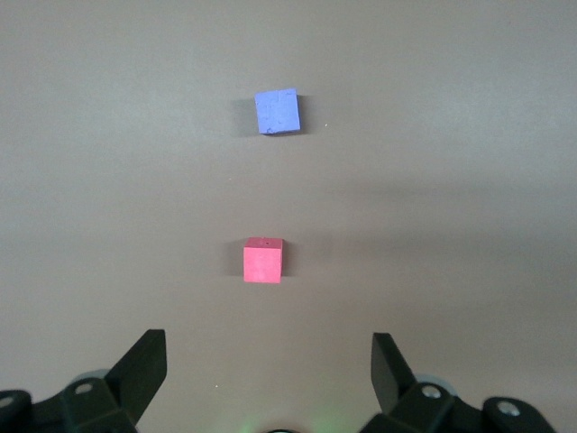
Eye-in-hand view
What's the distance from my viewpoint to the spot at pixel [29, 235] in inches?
24.4 in
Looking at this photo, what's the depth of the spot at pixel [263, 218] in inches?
24.0 in
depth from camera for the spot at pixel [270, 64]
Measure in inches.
21.9 in
